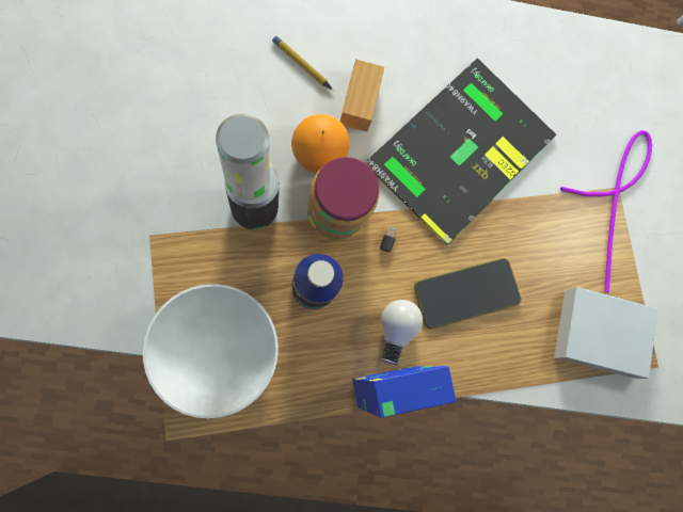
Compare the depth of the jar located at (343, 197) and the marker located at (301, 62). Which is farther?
The marker, it's more distant.
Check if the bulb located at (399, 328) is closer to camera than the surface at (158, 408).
yes
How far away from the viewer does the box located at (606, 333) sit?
Its depth is about 32.6 in.
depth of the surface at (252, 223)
That's 31.3 in.
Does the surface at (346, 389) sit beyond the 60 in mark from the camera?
no
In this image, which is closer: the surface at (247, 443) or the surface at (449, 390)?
The surface at (449, 390) is in front.
